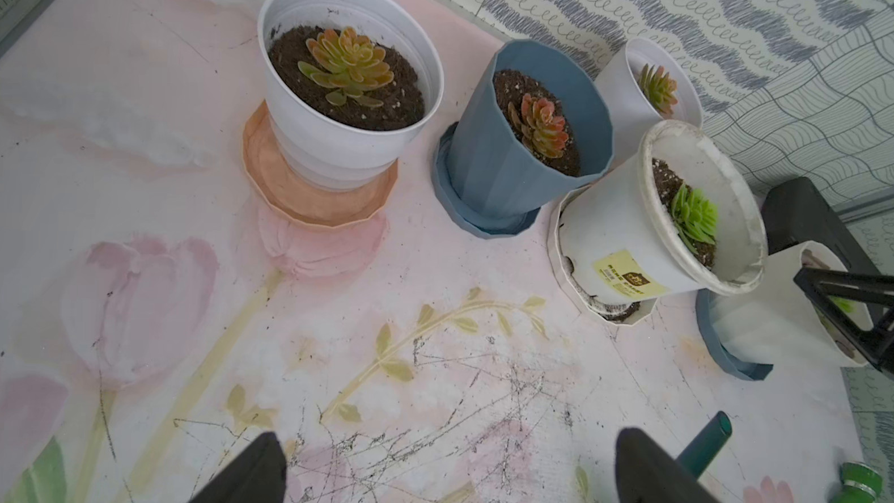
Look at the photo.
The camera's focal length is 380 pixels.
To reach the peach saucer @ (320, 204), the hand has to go left.
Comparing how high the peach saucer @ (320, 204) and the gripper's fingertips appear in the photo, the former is higher.
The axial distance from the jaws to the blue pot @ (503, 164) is 25 cm.
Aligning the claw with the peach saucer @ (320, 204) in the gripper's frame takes 12 cm to the left and 4 cm down.
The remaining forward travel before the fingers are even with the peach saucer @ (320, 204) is 25 cm.
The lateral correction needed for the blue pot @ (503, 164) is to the right.
